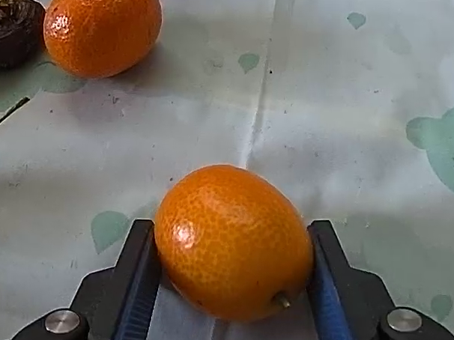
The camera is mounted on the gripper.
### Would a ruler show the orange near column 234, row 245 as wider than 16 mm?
Yes

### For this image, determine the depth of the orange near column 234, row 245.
4 in

